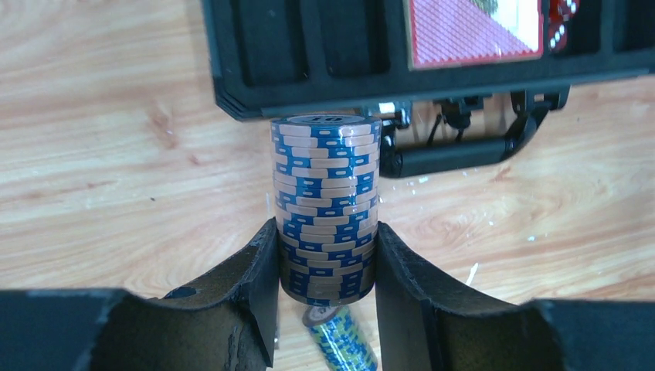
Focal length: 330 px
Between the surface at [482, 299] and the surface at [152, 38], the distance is 10.3 in.
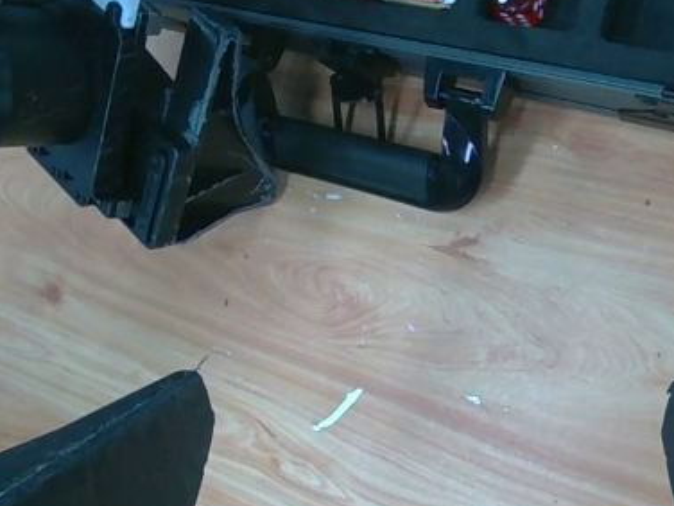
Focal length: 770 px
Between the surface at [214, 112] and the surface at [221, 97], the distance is 0.3 in.
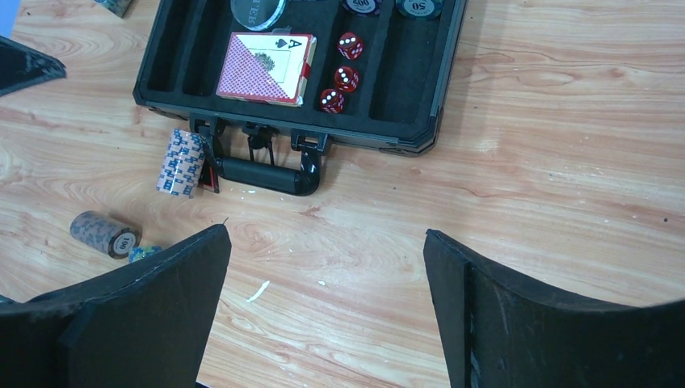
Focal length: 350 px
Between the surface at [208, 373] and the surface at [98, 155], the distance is 12.6 in.
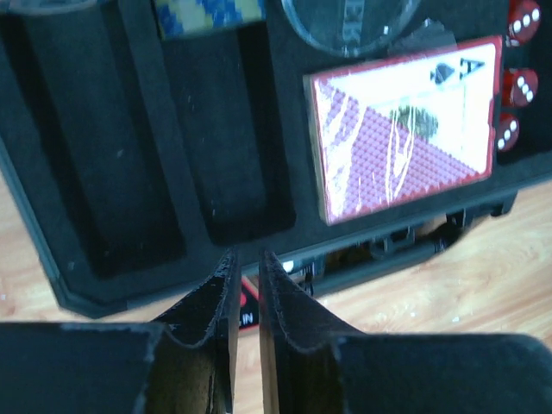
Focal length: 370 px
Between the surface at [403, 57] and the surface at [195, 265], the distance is 4.9 in.
